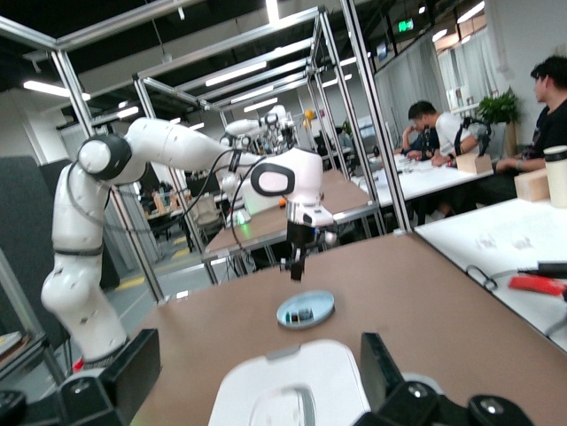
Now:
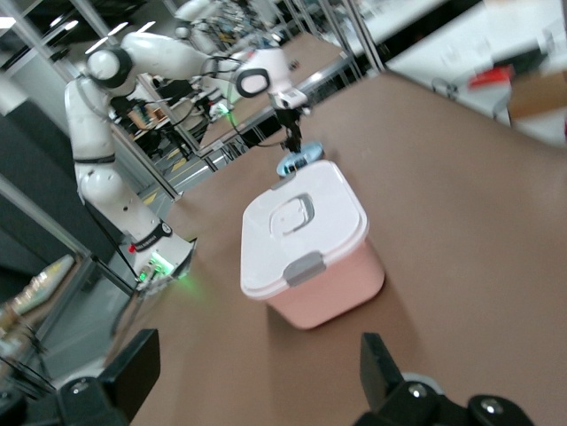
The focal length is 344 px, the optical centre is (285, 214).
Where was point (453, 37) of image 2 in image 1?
[488, 222]
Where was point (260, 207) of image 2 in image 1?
[244, 382]
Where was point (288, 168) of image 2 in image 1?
[290, 316]
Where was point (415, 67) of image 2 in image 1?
[447, 240]
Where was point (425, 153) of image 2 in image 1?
[459, 359]
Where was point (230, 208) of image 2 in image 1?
[213, 341]
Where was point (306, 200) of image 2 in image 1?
[306, 399]
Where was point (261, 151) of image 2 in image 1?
[266, 280]
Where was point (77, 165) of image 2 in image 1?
[56, 254]
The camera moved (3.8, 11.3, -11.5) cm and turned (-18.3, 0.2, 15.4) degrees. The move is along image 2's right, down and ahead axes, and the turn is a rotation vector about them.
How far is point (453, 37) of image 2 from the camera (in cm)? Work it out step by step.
Same point in image 1: (488, 222)
Lens distortion: small
Without the rotation = (488, 222) rotated by (18.3, -0.2, -15.4) degrees = (480, 51)
Shift in x = 480 - 453 = 27 px
Pixels from centre = 480 - 285 = 195 px
Depth = (focal length * move right - pixels from centre * move ahead) / shift = (344 * 3.8 - 195 * (-11.5)) / 27 = (1307.2 - (-2242.5)) / 27 = 3549.7 / 27 = 131.5 cm
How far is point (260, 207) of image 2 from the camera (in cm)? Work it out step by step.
Same point in image 1: (244, 382)
Lens distortion: small
Without the rotation = (244, 382) rotated by (18.3, -0.2, -15.4) degrees = (275, 266)
Shift in y = 266 - 207 = 59 px
Pixels from centre = 266 - 214 = 52 px
Depth = (focal length * move down - pixels from centre * move ahead) / shift = (344 * 11.3 - 52 * (-11.5)) / 59 = (3887.2 - (-598)) / 59 = 4485.2 / 59 = 76.0 cm
